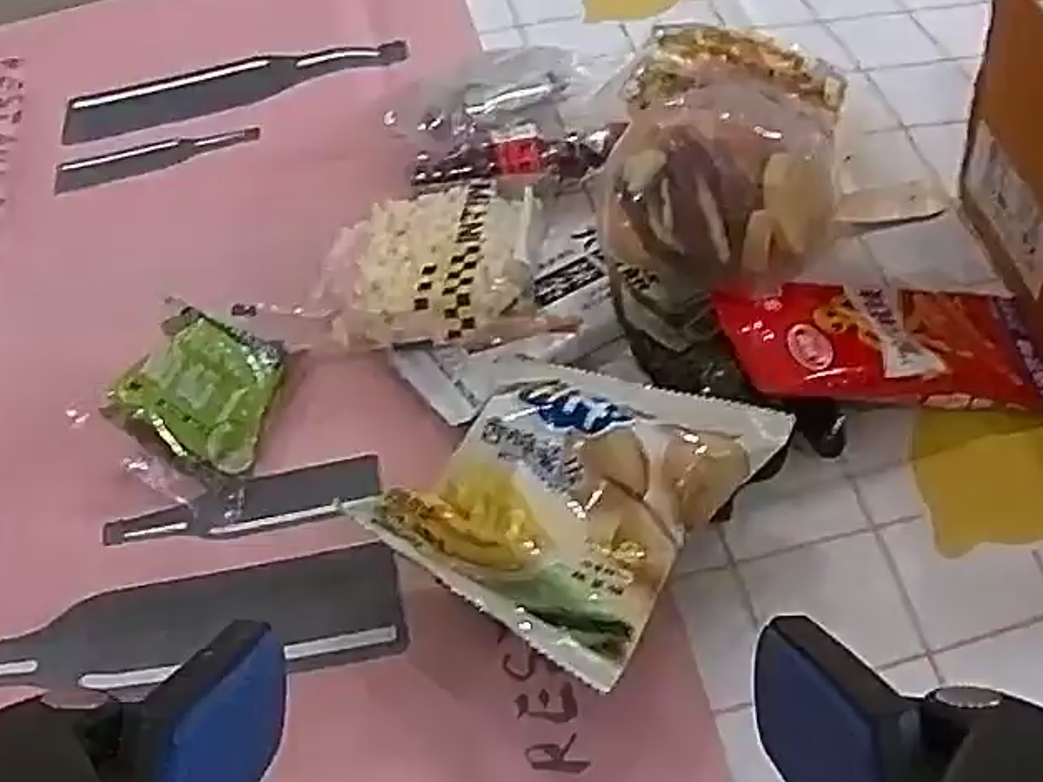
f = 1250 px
Express, in the camera's frame, the shift needed to bring the green packet seen at (200, 388) to the location of the white-and-yellow chip bag seen at (579, 504): left/right, up/down, forward/back.
(A) right: 0.127 m / down: 0.031 m / back: 0.068 m
(B) left: 0.127 m / up: 0.031 m / back: 0.068 m
(C) left: 0.127 m / down: 0.031 m / back: 0.068 m
(D) right: 0.127 m / up: 0.031 m / back: 0.068 m
Answer: (A) right: 0.127 m / down: 0.031 m / back: 0.068 m
Which way must the checkered wafer pack move to reach the green packet seen at (200, 388), left or right?
(A) left
(B) right
Answer: (A) left
If the green packet seen at (200, 388) stays put, which way does the red packet seen at (879, 346) go to reach it, right or left?
(A) right
(B) left
Answer: (B) left
Quick one: in the image, is the white-and-yellow chip bag seen at (579, 504) down or up from the checkered wafer pack?
(A) up
(B) down
Answer: (B) down
Is the green packet seen at (200, 388) too wide to fit between gripper fingers opened all the way to 0.03 m?
(A) No
(B) Yes
Answer: (B) Yes
If the robot picked up the white-and-yellow chip bag seen at (579, 504), which way would it have to carry it in the image to reach the red packet seen at (879, 346), down or up?
(A) up
(B) down
Answer: (A) up
